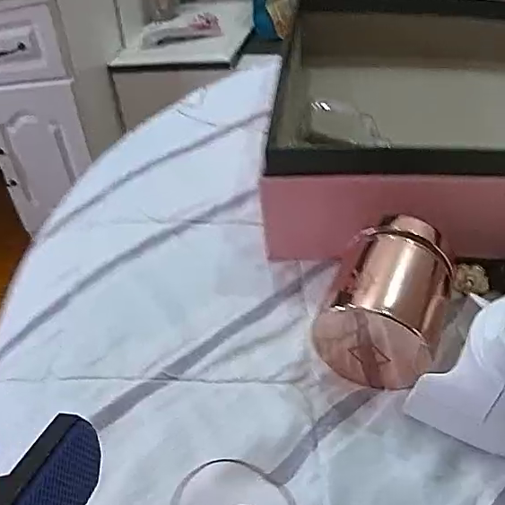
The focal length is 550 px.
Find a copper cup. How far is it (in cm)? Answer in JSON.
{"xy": [378, 330], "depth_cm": 18.7}
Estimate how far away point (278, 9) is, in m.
1.242
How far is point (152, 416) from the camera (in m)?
0.192
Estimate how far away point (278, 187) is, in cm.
23.3
